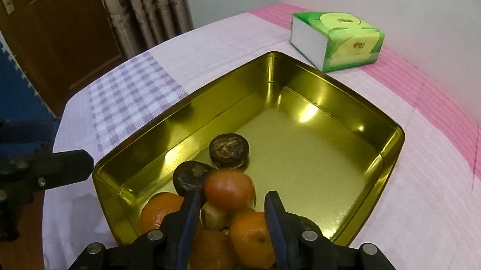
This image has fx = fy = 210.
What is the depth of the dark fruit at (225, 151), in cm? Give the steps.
Real size ≈ 3.6 cm
Opposite edges: (209, 151), (249, 151)
Size in the image = 249 − 209 = 40 px
Depth = focal length × real size / size in the image = 210 × 3.6 / 40 = 18.9 cm
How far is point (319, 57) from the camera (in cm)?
26.0
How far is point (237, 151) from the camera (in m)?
0.183
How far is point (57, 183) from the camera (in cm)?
7.8
